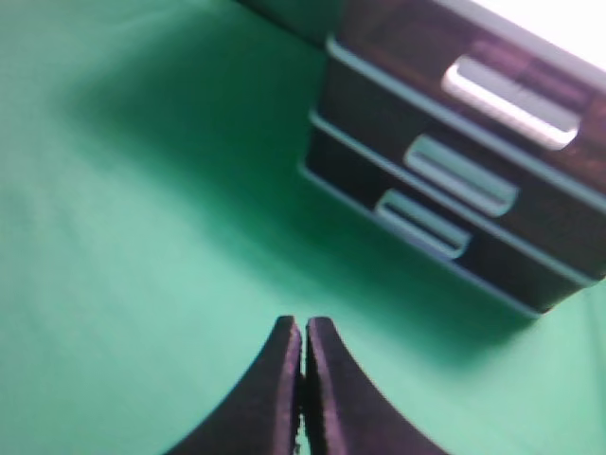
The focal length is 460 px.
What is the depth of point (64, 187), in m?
0.53
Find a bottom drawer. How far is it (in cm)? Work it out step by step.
Location: (499, 265)
Endpoints: (310, 149), (560, 300)
Span in pixels = √((560 - 310)² + (300 - 149)²) = 292 px
Actual span ≈ 30.9 cm
Distance = focal length · actual span / span in pixels = 460 · 30.9 / 292 = 48.7 cm
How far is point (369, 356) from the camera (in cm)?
46.9
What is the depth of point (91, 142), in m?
0.57
